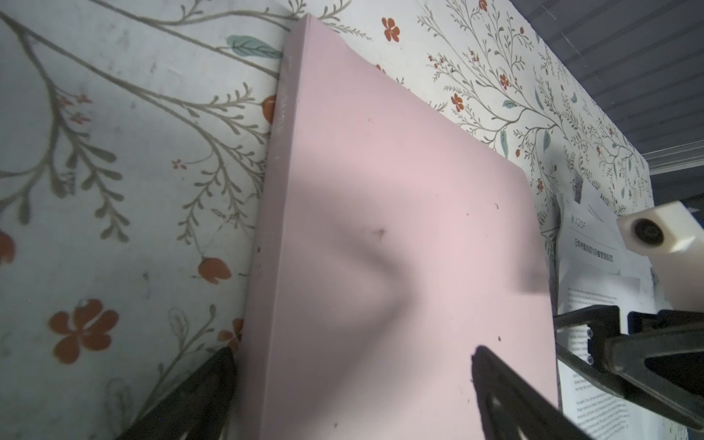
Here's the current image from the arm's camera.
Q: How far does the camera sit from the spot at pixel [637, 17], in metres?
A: 0.320m
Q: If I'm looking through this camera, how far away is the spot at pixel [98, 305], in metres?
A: 0.081m
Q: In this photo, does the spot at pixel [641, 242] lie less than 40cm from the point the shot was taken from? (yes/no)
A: yes
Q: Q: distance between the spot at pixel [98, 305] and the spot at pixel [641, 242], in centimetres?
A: 32.6cm
